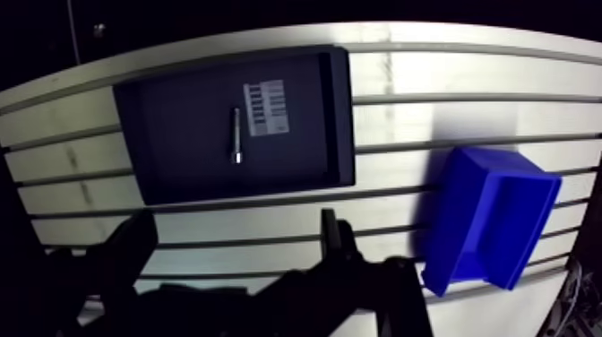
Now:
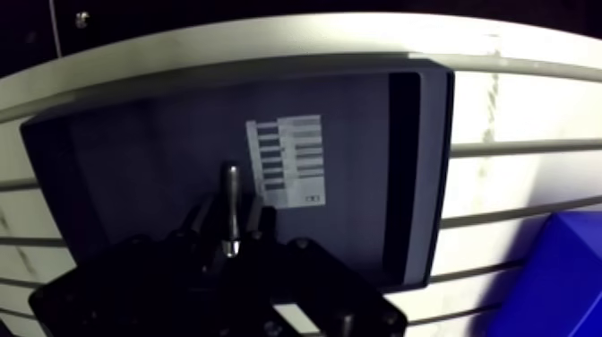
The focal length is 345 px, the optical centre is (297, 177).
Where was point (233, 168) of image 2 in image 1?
[237, 109]
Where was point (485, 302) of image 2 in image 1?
[417, 220]
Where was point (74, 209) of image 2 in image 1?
[138, 139]
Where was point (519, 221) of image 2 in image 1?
[427, 151]
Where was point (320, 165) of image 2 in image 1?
[284, 108]
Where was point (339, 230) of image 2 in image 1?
[298, 150]
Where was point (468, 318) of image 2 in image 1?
[407, 234]
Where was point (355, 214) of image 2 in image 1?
[307, 139]
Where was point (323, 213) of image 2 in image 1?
[288, 138]
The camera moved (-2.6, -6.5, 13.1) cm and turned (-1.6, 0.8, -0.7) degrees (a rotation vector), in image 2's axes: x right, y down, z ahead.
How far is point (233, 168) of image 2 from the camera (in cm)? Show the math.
Match in image 1: (237, 109)
Lens distortion: small
Without the rotation = (237, 109) rotated by (1.6, -0.8, 0.7) degrees = (233, 98)
Disparity in y = 98 - 168 = -70 px
Pixels from centre = 98 - 177 = -79 px
Depth = (focal length * move down - pixels from centre * move ahead) / disparity = (345 * (-6.5) - (-79) * 13.1) / (-70) = (-2242.5 - (-1034.9)) / (-70) = -1207.6 / (-70) = 17.3 cm
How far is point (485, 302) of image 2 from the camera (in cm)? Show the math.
Match in image 1: (417, 220)
Lens distortion: too large to triangulate
Estimated depth: about 24.2 cm
